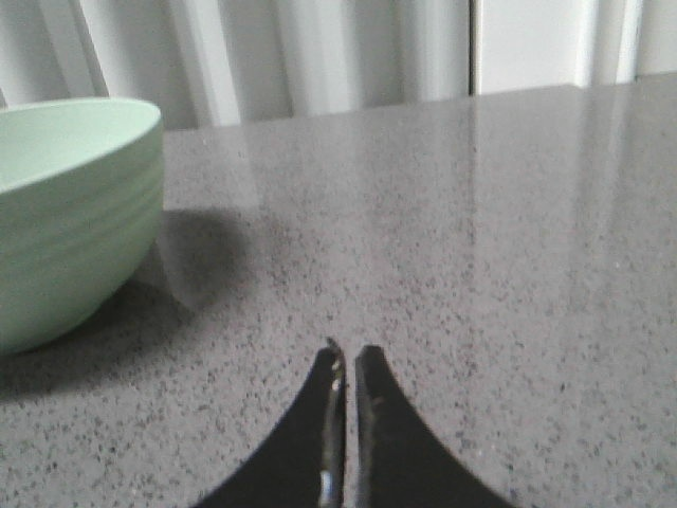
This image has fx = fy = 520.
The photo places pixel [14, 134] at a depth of 33.2 cm.
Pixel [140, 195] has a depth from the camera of 24.2 cm.
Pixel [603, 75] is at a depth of 61.3 cm.
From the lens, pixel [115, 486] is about 18.5 cm away.
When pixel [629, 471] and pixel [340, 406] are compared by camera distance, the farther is pixel [629, 471].
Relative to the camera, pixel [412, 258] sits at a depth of 30.1 cm.
